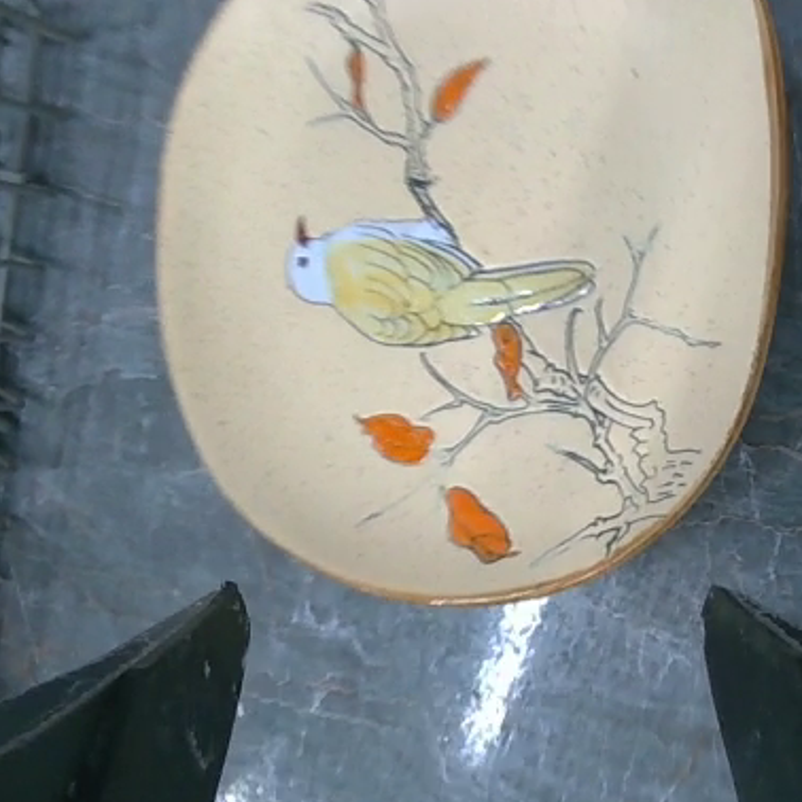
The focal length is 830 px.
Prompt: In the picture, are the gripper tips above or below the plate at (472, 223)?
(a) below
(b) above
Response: (a) below

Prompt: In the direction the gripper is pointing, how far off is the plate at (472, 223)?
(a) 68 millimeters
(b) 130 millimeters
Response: (b) 130 millimeters

